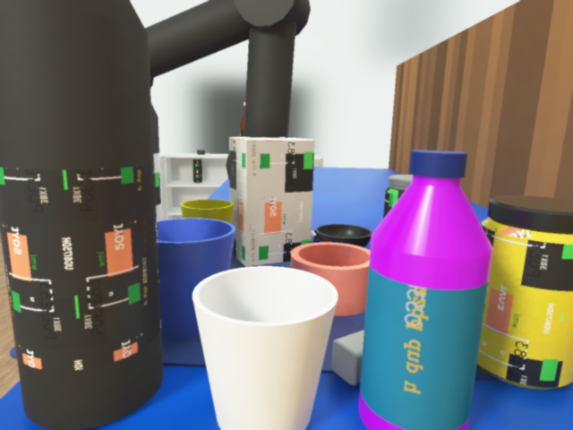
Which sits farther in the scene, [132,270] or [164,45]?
[164,45]

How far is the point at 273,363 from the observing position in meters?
0.212

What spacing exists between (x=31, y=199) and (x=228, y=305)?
5.26 inches

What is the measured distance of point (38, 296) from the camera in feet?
0.724

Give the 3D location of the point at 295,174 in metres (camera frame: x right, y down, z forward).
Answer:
(0.012, -0.053, 0.525)

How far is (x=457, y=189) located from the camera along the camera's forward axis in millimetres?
220

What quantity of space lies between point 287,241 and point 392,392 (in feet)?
1.058

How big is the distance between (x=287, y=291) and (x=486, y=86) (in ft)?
3.133

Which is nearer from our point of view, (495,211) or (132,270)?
(132,270)

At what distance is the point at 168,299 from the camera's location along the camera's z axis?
33.2cm

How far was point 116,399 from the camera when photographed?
24.6 centimetres

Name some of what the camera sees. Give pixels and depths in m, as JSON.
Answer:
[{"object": "jar", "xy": [529, 292], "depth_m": 0.273}, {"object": "cup", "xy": [264, 356], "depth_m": 0.210}, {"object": "bowl", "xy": [344, 232], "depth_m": 0.635}, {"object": "box", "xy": [270, 197], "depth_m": 0.516}]

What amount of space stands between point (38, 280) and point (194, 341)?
152mm

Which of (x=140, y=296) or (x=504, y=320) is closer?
(x=140, y=296)

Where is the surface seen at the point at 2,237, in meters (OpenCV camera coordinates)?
(-0.160, 0.013, 0.227)

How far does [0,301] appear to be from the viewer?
225.2 centimetres

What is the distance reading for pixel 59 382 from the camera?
0.232 meters

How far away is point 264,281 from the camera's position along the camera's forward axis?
0.935 feet
